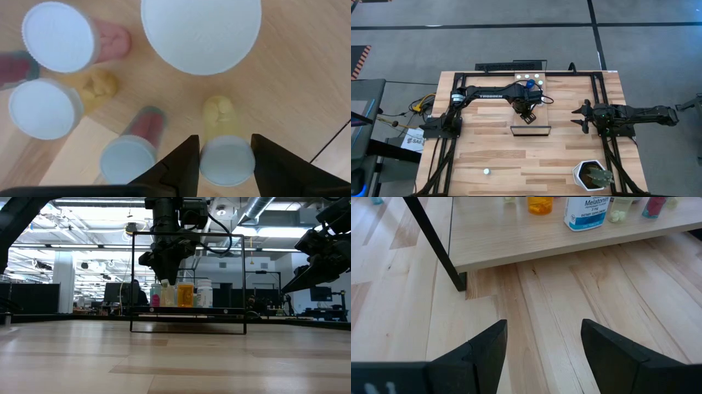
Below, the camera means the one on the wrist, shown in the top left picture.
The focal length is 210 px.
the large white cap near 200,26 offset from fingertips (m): 0.012 left / 0.058 up / 0.013 back
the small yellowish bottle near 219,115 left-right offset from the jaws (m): 0.002 left
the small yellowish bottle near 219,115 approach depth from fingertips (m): 0.018
